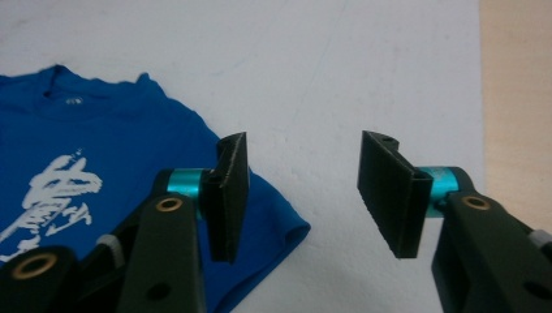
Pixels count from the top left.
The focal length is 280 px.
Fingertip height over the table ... 5.7 centimeters
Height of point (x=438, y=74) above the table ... 0.0 centimeters
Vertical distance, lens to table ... 14.9 centimeters
